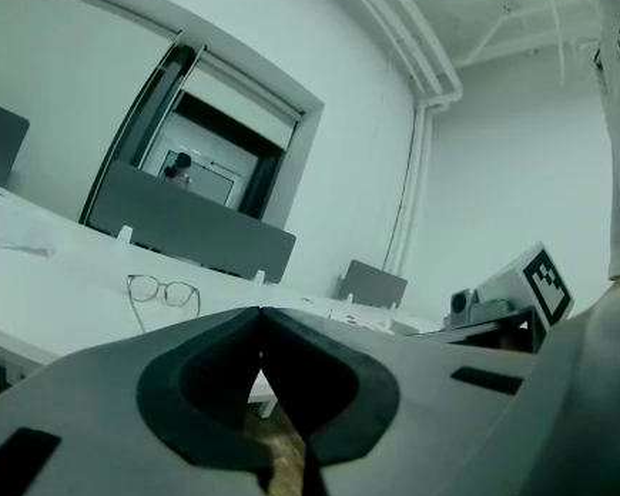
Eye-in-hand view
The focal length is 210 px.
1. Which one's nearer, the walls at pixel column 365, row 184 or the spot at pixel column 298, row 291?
the spot at pixel column 298, row 291
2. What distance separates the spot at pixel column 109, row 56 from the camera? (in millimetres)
~445 mm
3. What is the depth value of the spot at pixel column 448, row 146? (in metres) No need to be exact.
~1.91 m
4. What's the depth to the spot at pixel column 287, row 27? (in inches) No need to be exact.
~33 in
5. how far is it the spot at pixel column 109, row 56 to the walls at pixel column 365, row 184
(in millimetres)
~1698 mm
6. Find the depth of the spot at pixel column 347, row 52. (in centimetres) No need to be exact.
~119 cm
